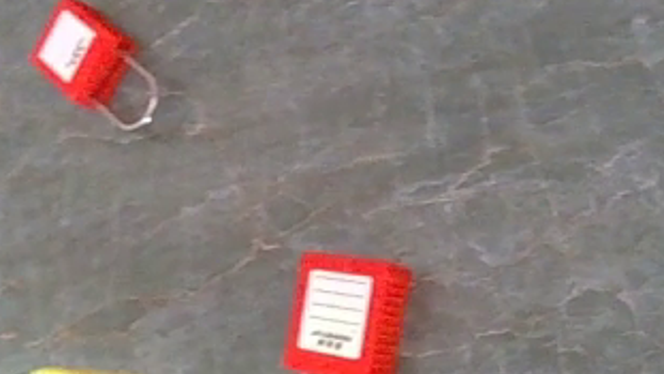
What's the red padlock near (x=84, y=54)'s width, in centimeters? A rough figure will do. Digits only.

4

How far from the camera would you say the red padlock near (x=84, y=54) is, in centimeters? A rough figure will do. Digits only.

40

